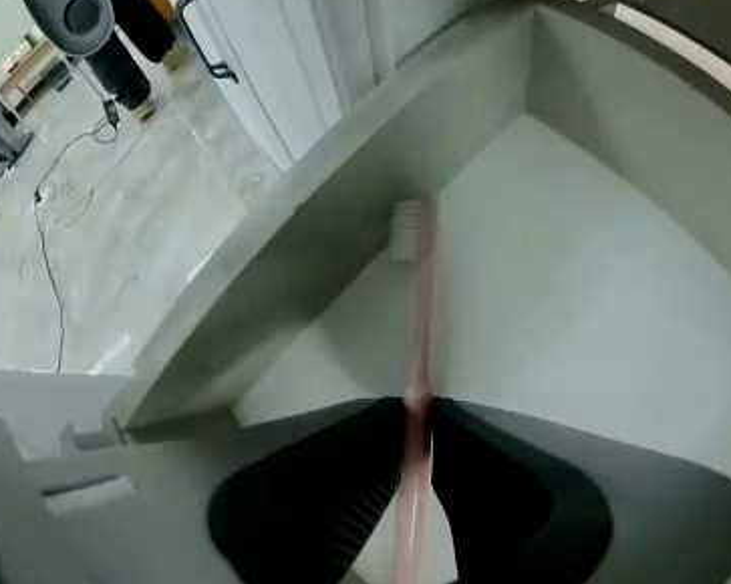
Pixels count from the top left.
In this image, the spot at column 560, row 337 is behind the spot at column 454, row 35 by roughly 21 mm.
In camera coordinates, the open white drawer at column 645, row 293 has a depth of 89 mm.
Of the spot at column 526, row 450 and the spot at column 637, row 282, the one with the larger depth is the spot at column 637, row 282.
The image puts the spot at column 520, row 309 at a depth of 106 mm.
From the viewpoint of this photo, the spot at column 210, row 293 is 92 mm away.
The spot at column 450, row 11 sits 82 mm from the camera.
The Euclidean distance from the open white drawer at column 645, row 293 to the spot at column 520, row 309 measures 52 mm.
